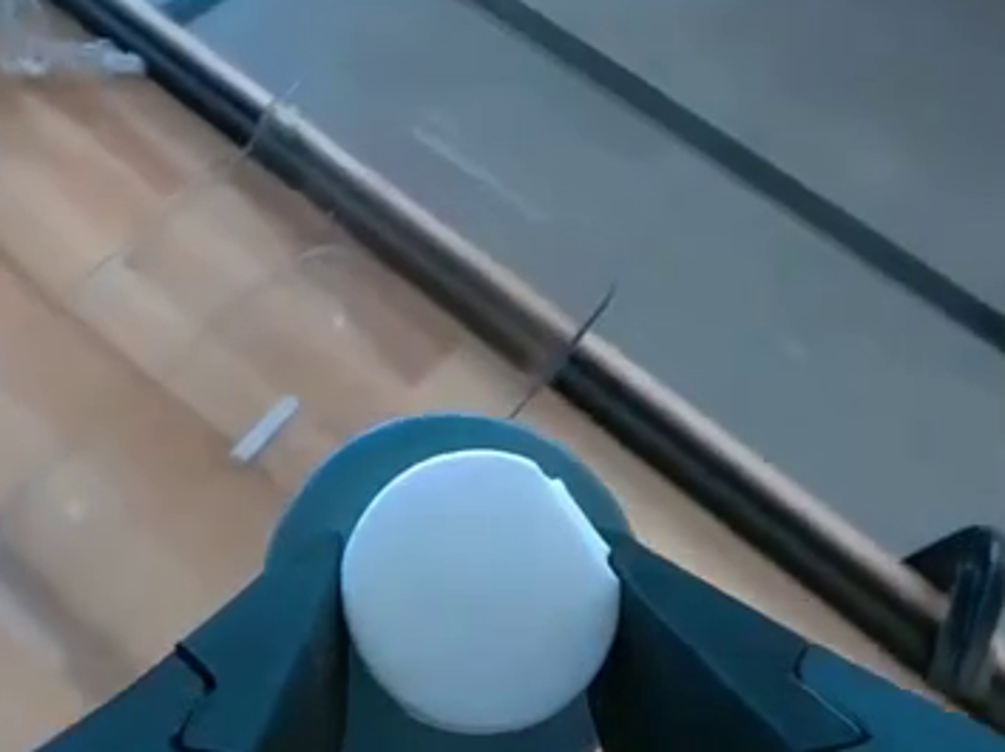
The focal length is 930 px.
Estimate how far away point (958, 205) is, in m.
1.683
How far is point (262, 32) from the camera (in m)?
1.741
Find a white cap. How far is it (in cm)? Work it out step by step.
Pixel: (478, 580)
Edge pixels: (393, 479), (560, 706)
Apparent size = sqrt((560 - 393)^2 + (706 - 479)^2) = 282 px
Physical size: about 2.7 cm
Depth = focal length * physical size / apparent size = 930 * 2.7 / 282 = 8.9 cm
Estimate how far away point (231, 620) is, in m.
0.081
